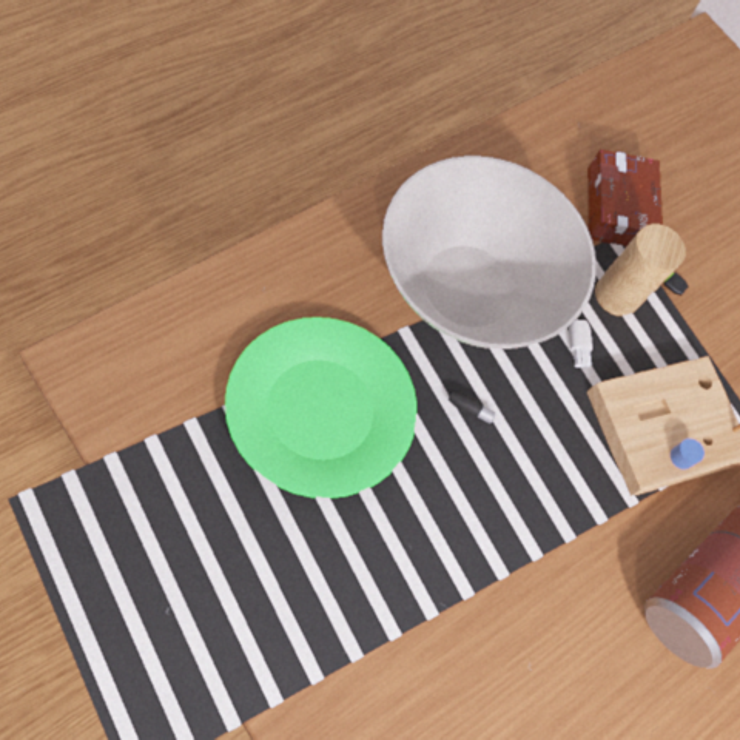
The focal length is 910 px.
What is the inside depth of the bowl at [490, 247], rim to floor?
6.5 cm
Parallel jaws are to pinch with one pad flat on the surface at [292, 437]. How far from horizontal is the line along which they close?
90°
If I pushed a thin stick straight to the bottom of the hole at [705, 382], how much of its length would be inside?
1.5 cm
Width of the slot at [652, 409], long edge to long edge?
1.4 cm
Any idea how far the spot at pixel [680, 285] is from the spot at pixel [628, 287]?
8.6 cm
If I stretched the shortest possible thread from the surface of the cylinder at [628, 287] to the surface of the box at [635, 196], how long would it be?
3.2 cm
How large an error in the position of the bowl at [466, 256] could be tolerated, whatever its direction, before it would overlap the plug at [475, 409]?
4.4 cm
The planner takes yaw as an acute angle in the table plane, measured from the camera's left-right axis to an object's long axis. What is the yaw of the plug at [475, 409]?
27°
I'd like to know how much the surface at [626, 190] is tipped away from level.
0°
